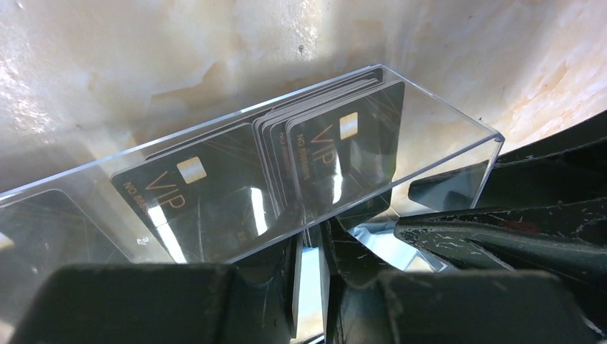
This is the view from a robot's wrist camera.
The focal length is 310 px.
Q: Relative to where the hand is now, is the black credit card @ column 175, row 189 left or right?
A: Left
